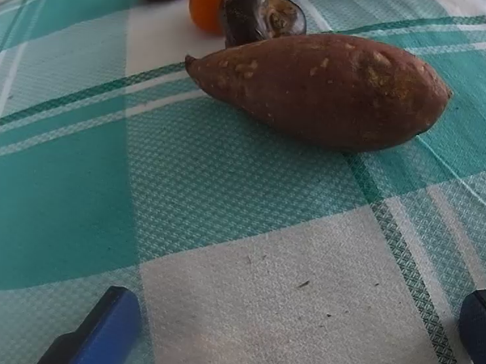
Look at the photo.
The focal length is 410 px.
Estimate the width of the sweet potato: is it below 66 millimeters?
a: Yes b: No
a

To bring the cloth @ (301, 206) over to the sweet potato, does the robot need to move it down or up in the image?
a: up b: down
a

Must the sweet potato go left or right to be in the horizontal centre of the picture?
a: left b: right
a

